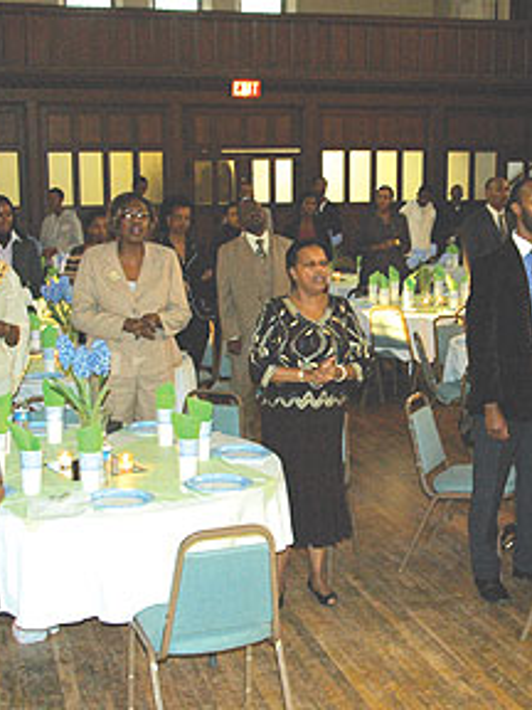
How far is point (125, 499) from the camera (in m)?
3.803
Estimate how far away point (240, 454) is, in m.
4.457
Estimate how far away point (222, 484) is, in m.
4.004
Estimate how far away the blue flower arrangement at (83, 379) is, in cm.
412.1
